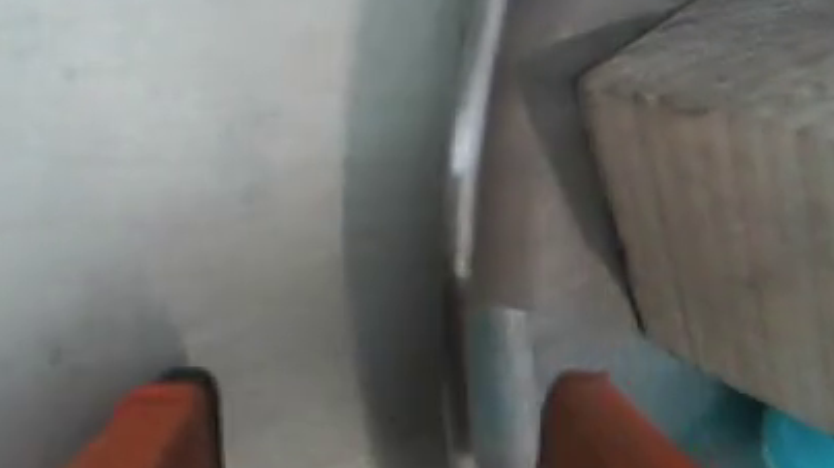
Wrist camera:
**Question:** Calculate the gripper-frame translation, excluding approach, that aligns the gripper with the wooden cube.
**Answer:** That's 48 millimeters to the right and 35 millimeters up.

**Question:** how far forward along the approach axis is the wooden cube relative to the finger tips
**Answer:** About 7 millimeters.

